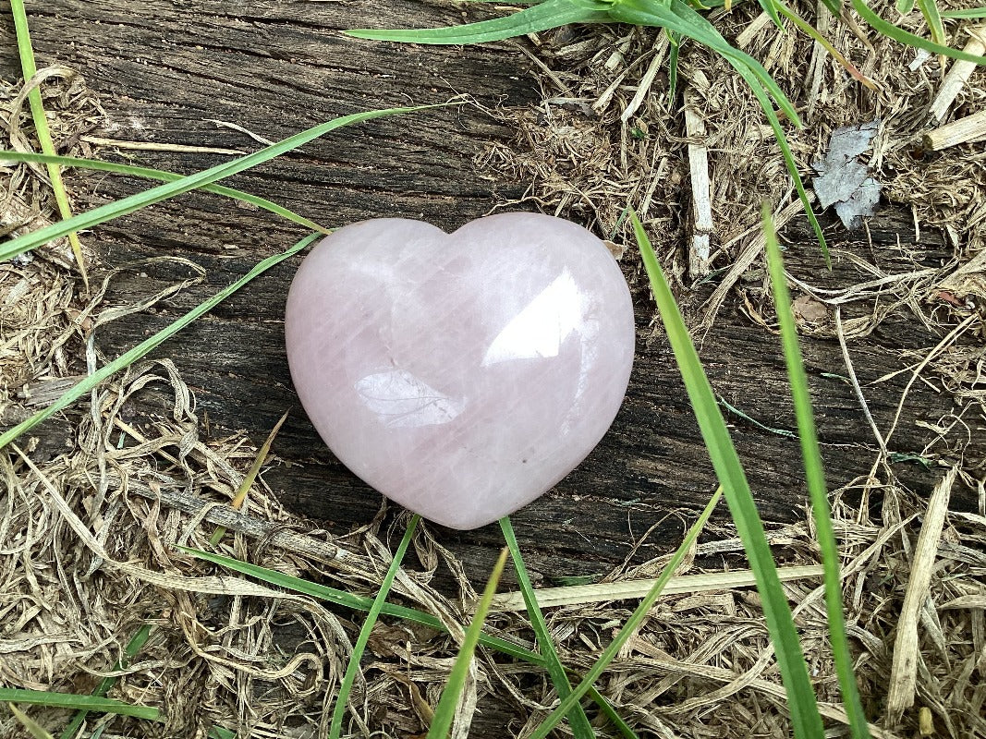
<question>Tell me the actual length of the twig located at 916,603. No need to be exact.</question>
<answer>Around 5 cm.</answer>
<question>I need the width of the rose quartz heart. No need to be exact.</question>
<answer>Around 6 cm.</answer>
<question>How long does the ground debris located at 848,175 measure from end to end? No need to be exact.</question>
<answer>Around 2 cm.</answer>
